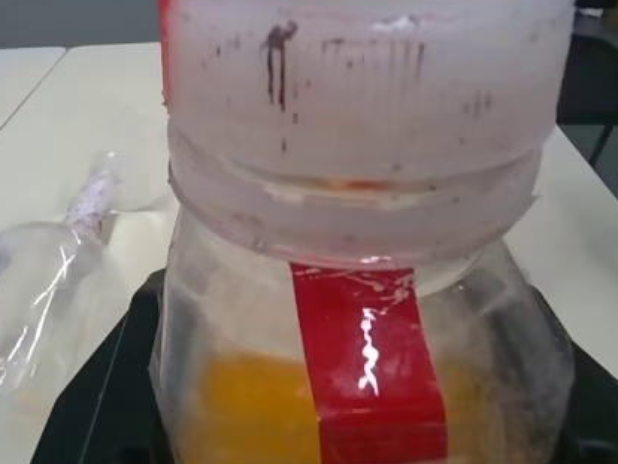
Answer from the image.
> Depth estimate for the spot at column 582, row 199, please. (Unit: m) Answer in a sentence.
Relative to the camera, the spot at column 582, row 199 sits at a depth of 0.347 m.
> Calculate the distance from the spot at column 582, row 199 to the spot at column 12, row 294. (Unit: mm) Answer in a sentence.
The Euclidean distance from the spot at column 582, row 199 to the spot at column 12, row 294 measures 302 mm.
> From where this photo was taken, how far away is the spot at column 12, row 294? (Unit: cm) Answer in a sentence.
Looking through the camera, the spot at column 12, row 294 is about 20.0 cm away.
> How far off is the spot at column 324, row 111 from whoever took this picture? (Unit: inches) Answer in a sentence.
The spot at column 324, row 111 is at a depth of 2.2 in.
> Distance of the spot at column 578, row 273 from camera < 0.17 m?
nope
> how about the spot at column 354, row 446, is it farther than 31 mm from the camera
yep
